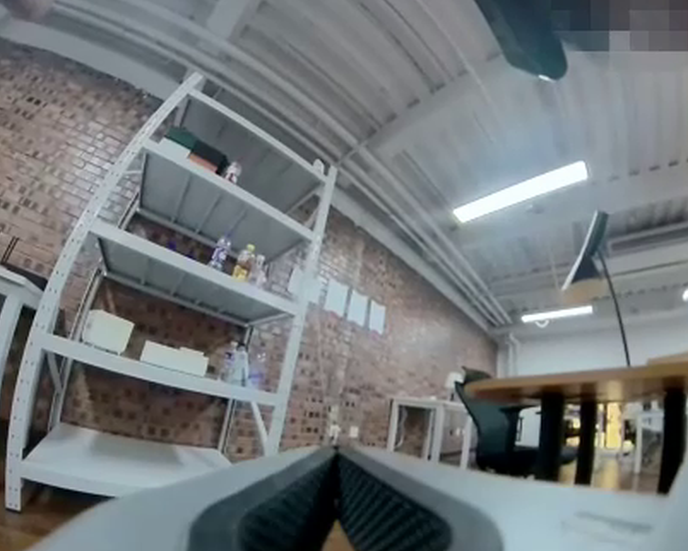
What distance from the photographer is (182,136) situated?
0.959 metres

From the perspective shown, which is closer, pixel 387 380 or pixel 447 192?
pixel 387 380

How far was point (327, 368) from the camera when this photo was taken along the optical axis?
186.7cm

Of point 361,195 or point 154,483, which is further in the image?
point 361,195

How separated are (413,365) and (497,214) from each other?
204.5cm

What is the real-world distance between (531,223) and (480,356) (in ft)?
7.893

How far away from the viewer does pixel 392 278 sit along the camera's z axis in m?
2.725

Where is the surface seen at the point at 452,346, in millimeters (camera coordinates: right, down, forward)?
(1526, 948, 3379)

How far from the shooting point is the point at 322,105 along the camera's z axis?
2072mm

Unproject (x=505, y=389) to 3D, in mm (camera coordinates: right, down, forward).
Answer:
(384, 250, 517)

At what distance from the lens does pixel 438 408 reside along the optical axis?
6.310 feet

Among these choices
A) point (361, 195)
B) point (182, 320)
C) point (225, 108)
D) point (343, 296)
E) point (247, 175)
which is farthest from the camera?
point (361, 195)

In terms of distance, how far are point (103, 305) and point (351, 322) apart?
1.761 metres

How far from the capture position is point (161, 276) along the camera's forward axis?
1.037m

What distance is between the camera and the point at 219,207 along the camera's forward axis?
1.208m

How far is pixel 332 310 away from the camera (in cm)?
205.1

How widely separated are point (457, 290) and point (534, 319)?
1438mm

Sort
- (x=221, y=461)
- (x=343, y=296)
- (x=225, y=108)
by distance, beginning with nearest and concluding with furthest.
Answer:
1. (x=221, y=461)
2. (x=225, y=108)
3. (x=343, y=296)

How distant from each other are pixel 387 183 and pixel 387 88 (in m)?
0.827

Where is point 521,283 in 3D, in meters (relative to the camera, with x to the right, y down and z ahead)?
(2.784, 0.042, 3.711)

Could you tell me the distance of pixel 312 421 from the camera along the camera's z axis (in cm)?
164.6

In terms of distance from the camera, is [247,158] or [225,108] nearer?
[225,108]

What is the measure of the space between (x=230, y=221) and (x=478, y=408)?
1.825 m
